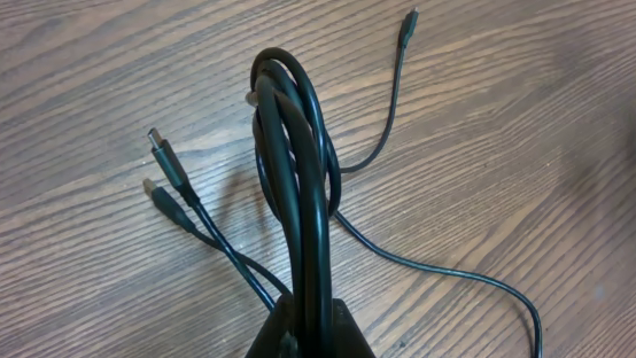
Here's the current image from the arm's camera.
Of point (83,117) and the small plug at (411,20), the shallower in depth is point (83,117).
